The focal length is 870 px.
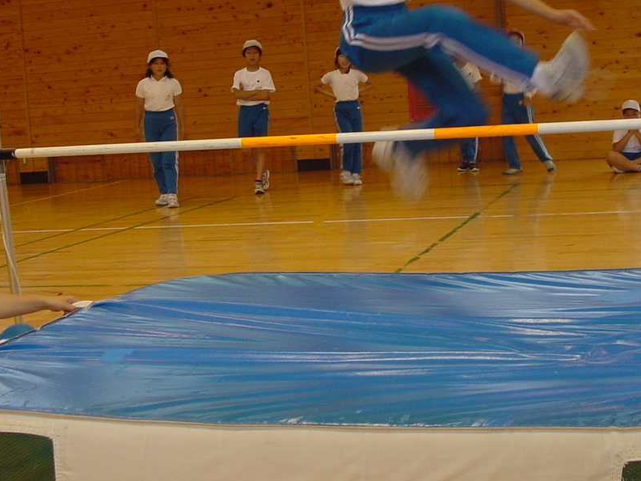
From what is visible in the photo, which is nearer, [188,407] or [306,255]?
[188,407]

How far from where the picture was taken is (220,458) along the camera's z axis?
1646mm

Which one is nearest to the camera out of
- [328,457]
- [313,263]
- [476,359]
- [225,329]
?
[328,457]

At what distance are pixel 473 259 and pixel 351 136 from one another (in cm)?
196

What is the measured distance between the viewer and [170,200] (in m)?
7.80

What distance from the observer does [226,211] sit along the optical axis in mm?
7223

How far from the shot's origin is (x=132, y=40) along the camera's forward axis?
1072cm

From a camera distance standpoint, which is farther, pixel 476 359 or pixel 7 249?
pixel 7 249

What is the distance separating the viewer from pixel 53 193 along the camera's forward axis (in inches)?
392

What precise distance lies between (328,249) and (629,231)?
171 cm

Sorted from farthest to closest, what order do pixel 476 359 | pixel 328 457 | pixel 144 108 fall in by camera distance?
1. pixel 144 108
2. pixel 476 359
3. pixel 328 457

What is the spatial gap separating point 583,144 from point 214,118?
4.30 metres

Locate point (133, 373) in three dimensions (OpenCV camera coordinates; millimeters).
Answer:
(-417, 297, 1992)

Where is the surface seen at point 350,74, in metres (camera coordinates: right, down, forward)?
(0.28, -1.58, 8.24)

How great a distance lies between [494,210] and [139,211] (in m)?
3.19

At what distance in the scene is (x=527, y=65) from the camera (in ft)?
8.27

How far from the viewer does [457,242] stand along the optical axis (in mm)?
4993

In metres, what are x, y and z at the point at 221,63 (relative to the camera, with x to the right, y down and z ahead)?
(-1.19, -2.11, 10.37)

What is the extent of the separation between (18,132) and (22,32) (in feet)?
4.14

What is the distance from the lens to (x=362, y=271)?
4.35 m

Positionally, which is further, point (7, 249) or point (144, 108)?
point (144, 108)

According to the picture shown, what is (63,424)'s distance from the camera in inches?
68.9

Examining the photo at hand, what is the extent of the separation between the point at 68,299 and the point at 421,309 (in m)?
1.05
